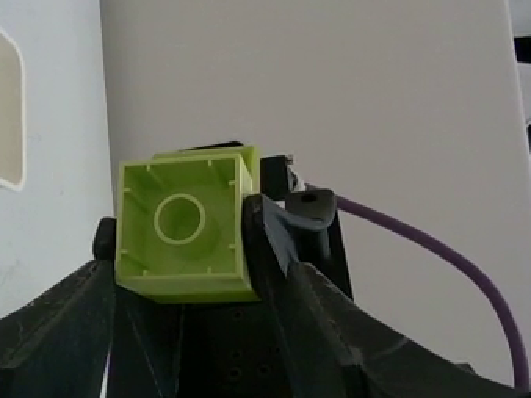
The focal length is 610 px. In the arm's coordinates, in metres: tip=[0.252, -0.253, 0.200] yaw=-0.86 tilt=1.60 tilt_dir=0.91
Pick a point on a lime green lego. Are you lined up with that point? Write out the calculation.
Lime green lego: at (182, 256)
Spot straight below the gripper: (207, 272)
Error right in the image ≈ 0.000 m
Error up in the image ≈ 0.006 m
Image right, in the arm's axes = (cos(yaw), sin(yaw)) = (cos(-0.86), sin(-0.86)) = (0.652, -0.758)
Image up, in the arm's axes = (-sin(yaw), cos(yaw)) = (0.758, 0.652)
Move = error right × image right + error up × image up = 0.000 × (0.652, -0.758) + 0.006 × (0.758, 0.652) = (0.005, 0.004) m
New position = tip + move = (0.252, -0.253) + (0.005, 0.004) = (0.257, -0.249) m
Distance to move = √(0.005² + 0.004²) = 0.006 m
Lined up (within 0.02 m)? 0.006 < 0.02, so yes
